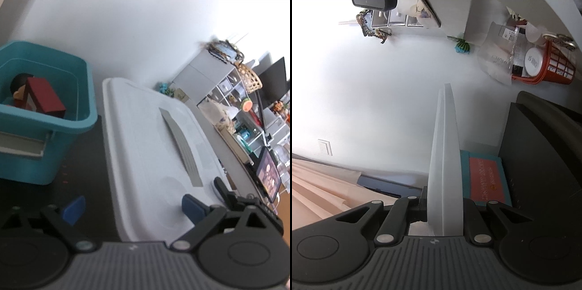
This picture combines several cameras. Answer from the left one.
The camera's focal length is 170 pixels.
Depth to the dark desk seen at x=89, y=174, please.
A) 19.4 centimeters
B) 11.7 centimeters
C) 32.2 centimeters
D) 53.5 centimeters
C)
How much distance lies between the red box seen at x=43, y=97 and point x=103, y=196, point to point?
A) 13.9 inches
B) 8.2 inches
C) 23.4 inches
B)
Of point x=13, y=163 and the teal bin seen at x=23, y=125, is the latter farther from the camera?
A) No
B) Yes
A)
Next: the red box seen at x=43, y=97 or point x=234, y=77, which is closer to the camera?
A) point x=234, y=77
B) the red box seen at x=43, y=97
B)
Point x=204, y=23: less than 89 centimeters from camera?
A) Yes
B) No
A)
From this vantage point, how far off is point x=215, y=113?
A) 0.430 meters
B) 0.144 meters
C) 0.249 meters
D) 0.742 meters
A)
